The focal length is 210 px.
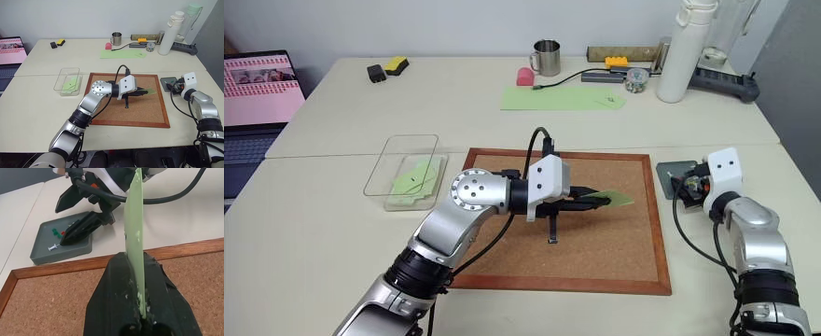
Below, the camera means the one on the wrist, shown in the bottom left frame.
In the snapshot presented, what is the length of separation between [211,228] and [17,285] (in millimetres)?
260

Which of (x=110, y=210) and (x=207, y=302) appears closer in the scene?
(x=207, y=302)

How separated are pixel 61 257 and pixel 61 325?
0.112m

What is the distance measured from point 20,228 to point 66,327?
0.279 m

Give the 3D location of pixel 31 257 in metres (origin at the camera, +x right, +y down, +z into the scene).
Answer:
(-0.120, 0.009, 0.319)

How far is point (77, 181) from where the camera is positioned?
0.230m

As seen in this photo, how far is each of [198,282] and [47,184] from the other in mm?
494

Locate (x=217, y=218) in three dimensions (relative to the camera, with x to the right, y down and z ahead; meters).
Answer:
(0.139, -0.043, 0.276)

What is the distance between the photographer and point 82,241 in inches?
12.38

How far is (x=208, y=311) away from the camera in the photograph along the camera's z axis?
18.3 cm

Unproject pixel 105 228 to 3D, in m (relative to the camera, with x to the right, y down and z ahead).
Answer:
(-0.011, -0.036, 0.332)

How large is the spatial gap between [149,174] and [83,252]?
5.49 inches

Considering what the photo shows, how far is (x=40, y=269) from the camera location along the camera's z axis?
284mm

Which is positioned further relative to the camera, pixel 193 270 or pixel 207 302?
pixel 193 270

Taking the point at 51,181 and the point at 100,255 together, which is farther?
the point at 51,181

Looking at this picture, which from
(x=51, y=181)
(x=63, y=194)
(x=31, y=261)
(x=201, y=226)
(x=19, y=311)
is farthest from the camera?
(x=51, y=181)

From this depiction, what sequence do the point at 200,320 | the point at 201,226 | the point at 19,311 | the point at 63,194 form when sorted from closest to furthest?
the point at 200,320
the point at 19,311
the point at 201,226
the point at 63,194

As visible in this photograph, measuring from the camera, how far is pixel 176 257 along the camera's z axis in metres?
0.236

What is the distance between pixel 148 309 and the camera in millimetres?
61

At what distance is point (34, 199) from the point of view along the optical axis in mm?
518

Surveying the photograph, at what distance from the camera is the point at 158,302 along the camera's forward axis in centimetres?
6.3

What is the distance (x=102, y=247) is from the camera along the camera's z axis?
300 millimetres

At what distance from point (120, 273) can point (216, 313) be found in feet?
0.471
